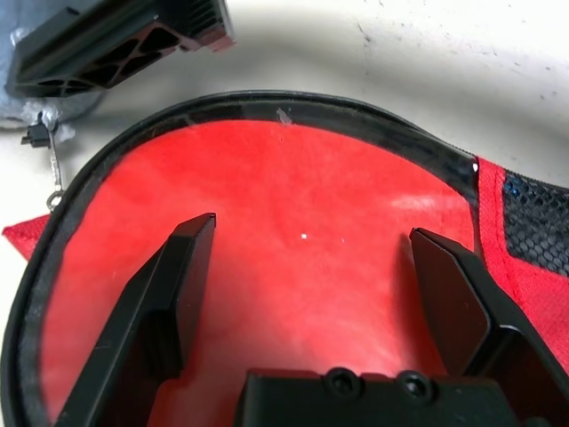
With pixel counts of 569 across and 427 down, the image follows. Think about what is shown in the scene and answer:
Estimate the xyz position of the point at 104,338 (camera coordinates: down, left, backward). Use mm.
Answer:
(25, 36, -70)

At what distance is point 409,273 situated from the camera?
0.140m

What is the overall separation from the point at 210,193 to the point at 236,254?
32 mm

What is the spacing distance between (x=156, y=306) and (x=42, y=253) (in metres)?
0.081

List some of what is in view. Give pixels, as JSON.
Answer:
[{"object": "round red-faced ping-pong paddle", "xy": [285, 293]}]

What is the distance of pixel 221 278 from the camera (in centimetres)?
12.7

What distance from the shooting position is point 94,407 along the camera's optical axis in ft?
0.190

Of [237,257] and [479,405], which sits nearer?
[479,405]

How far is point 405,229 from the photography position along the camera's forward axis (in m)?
0.151

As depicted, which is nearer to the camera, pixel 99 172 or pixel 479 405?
pixel 479 405

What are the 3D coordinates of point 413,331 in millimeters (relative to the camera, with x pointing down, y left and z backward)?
(43, -48, -130)

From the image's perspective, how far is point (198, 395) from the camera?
111 millimetres

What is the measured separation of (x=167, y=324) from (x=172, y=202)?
0.074 metres

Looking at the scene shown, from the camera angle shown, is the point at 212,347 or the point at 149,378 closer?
the point at 149,378

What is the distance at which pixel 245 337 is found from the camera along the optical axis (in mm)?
120

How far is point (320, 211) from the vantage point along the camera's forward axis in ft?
0.501

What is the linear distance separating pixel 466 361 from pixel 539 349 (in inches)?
0.76

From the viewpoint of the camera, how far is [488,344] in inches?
3.31
